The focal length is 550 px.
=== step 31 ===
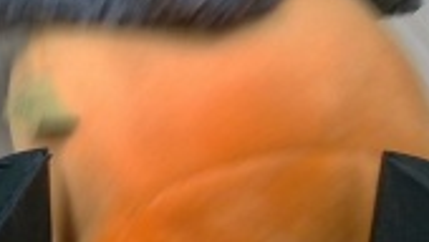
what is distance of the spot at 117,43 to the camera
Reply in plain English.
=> Its depth is about 12.3 cm.
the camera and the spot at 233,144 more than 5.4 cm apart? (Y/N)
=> Y.
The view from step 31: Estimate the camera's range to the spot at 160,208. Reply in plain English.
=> The spot at 160,208 sits about 11.0 cm away.
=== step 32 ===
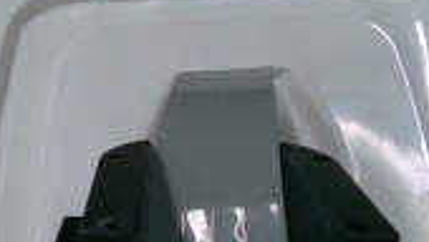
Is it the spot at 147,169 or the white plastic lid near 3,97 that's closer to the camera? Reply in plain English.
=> The spot at 147,169 is in front.
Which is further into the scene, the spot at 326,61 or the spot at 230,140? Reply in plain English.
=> The spot at 326,61 is the farther one.
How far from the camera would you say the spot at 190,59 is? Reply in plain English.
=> Somewhere near 16.6 cm.
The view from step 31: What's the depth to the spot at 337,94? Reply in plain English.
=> 12.4 cm, roughly.
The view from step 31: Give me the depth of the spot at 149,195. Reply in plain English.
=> Approximately 11.1 cm.
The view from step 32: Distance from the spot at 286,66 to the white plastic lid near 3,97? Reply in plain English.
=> ~8.4 cm
